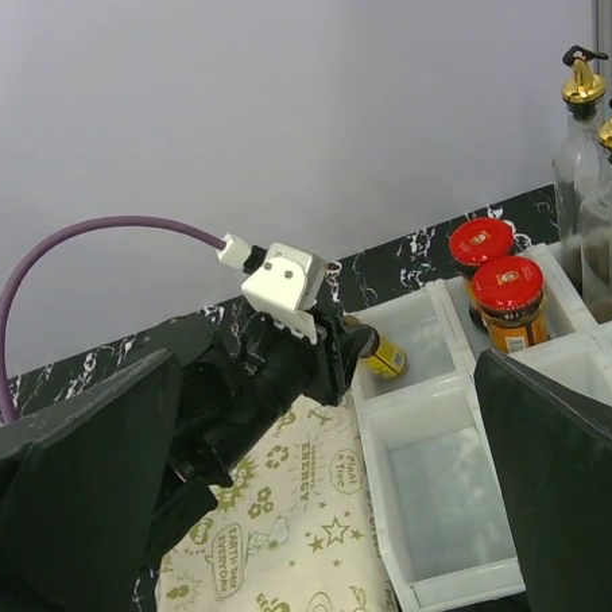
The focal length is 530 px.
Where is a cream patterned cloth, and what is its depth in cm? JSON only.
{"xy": [289, 541], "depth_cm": 50.8}
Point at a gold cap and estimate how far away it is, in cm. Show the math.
Pixel: (585, 86)
Edges: (581, 103), (585, 49)
Apparent size = √((585 - 581)² + (103 - 49)²) = 54 px
Physical size ≈ 4.2 cm
Depth = focal length × physical size / apparent size = 530 × 4.2 / 54 = 41.2 cm
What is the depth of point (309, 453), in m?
0.581
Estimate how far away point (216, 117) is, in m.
0.659
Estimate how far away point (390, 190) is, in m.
0.761
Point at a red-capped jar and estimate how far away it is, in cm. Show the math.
Pixel: (507, 282)
Edges: (499, 257), (529, 345)
Apparent size = √((529 - 499)² + (345 - 257)²) = 93 px
Physical size ≈ 9.4 cm
Depth = focal length × physical size / apparent size = 530 × 9.4 / 93 = 53.6 cm
